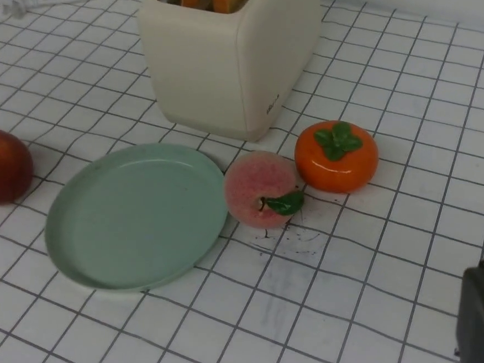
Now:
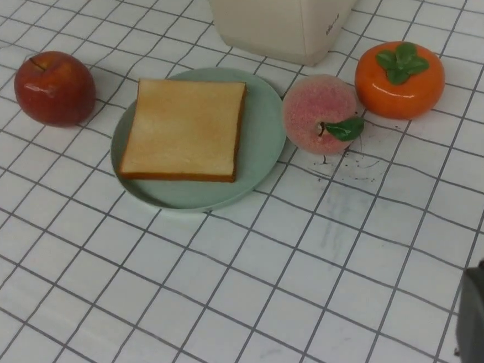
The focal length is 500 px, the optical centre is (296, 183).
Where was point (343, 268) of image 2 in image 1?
[285, 346]
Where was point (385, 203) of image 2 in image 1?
[326, 276]
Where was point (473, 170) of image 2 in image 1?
[408, 242]
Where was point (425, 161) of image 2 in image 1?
[363, 234]
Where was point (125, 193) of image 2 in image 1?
[58, 273]
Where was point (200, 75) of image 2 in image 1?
[142, 151]
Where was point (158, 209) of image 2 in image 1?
[92, 290]
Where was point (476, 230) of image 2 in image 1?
[413, 302]
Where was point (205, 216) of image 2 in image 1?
[142, 295]
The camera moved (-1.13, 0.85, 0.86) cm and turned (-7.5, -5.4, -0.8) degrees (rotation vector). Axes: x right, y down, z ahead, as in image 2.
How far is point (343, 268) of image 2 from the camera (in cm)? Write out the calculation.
Same point in image 1: (285, 346)
Lens distortion: small
Without the rotation = (285, 346) rotated by (7.5, 5.4, 0.8) degrees = (330, 277)
Disparity in x = 330 - 343 = -13 px
Pixels from centre = 330 - 296 = 34 px
Depth = (focal length * move right - pixels from centre * move ahead) / disparity = (500 * (-1.13) - 34 * 0.86) / (-13) = (-565 - 29.24) / (-13) = -594.24 / (-13) = 45.7 cm
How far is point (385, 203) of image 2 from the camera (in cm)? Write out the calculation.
Same point in image 1: (326, 276)
Lens distortion: small
Without the rotation = (326, 276) rotated by (7.5, 5.4, 0.8) degrees = (372, 211)
Disparity in x = 372 - 385 = -13 px
Pixels from centre = 372 - 296 = 76 px
Depth = (focal length * move right - pixels from centre * move ahead) / disparity = (500 * (-1.13) - 76 * 0.86) / (-13) = (-565 - 65.36) / (-13) = -630.36 / (-13) = 48.5 cm
